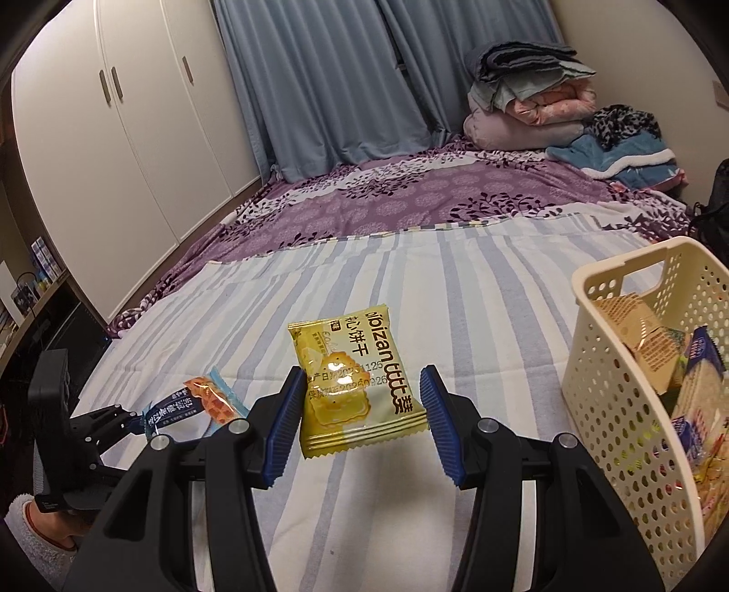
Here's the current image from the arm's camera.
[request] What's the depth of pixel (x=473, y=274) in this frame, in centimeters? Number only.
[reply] 35.0
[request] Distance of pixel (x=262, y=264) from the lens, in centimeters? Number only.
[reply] 71.5
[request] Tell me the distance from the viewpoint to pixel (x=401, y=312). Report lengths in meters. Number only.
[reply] 0.327
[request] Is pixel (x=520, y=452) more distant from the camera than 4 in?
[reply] No
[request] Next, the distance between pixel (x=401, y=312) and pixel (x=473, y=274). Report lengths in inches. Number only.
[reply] 4.5
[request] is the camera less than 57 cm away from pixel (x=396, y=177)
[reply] No
